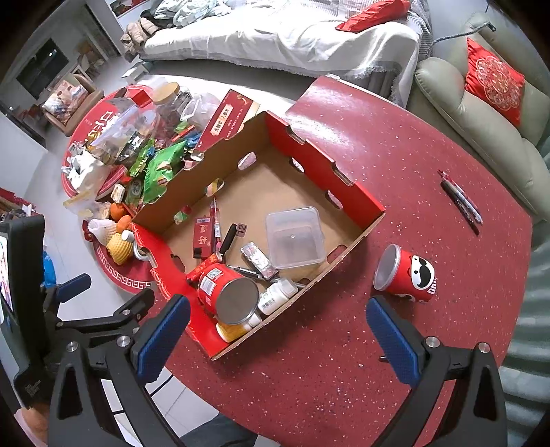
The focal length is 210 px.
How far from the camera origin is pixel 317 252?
24.1 centimetres

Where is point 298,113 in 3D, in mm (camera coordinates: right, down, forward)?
(45, -254, 393)

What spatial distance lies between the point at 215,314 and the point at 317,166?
0.244m

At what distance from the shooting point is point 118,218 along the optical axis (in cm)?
55.7

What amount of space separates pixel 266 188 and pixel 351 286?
0.682 feet

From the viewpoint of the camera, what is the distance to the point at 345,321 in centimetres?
28.6

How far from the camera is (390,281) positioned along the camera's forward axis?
0.238m

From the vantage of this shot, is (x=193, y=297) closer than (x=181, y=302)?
No

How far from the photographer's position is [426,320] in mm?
265

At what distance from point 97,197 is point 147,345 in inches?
31.25

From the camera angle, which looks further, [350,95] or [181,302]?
[350,95]

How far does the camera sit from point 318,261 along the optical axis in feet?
0.788

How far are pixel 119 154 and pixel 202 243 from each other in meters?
0.453

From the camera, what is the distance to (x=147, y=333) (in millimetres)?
76

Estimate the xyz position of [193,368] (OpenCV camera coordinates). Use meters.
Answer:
(-0.142, 0.225, 0.287)

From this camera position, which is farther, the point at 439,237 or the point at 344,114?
the point at 344,114

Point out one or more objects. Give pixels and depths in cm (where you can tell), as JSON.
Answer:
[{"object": "red cardboard box", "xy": [327, 165], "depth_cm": 27.2}, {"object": "red speckled table", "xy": [344, 378], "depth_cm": 26.2}, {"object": "white-covered sofa", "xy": [292, 38]}, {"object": "red can", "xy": [227, 292], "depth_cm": 23.9}, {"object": "red pack", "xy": [203, 234], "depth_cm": 31.8}, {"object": "clear plastic container", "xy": [295, 237]}]

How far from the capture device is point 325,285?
305mm
